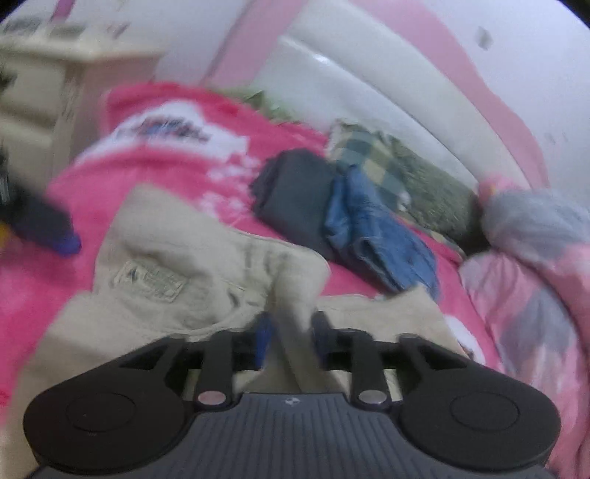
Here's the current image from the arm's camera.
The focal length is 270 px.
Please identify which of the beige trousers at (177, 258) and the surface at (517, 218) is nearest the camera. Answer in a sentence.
Weighing the beige trousers at (177, 258) against the surface at (517, 218) for camera distance, the nearer is the beige trousers at (177, 258).
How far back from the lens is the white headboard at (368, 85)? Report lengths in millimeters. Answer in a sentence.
The estimated depth of the white headboard at (368, 85) from the camera is 618mm.
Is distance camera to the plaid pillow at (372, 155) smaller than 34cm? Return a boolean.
false
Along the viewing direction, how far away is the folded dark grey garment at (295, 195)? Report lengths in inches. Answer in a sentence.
Seen from the camera, the folded dark grey garment at (295, 195) lies at a depth of 11.0in.
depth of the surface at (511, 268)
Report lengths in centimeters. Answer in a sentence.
In this image, the depth of the surface at (511, 268) is roughly 45.1cm.
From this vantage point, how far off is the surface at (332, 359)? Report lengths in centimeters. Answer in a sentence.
The surface at (332, 359) lies at roughly 9.5cm from the camera.
